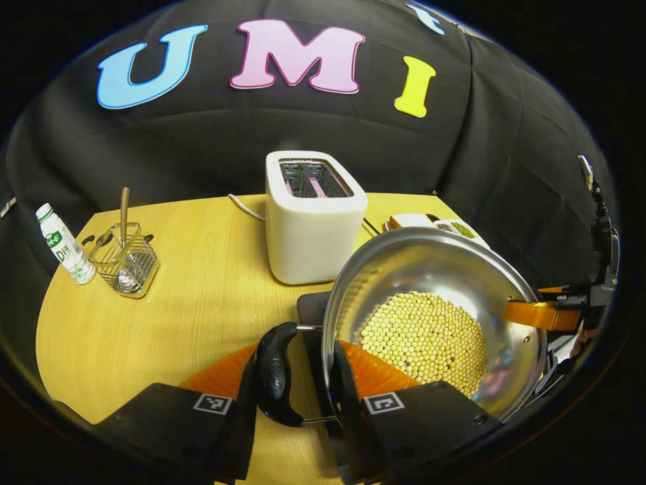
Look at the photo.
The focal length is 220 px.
Prompt: So how far away from us is the black curved handle at (x=276, y=374) in this picture?
Response: 9.3 cm

Prompt: Tell me if the shiny round steel pot at (x=440, y=269) is nearer to the camera than 39 cm.
Response: yes

Prompt: i need the depth for the spot at pixel (x=246, y=217)
Response: 45.7 cm

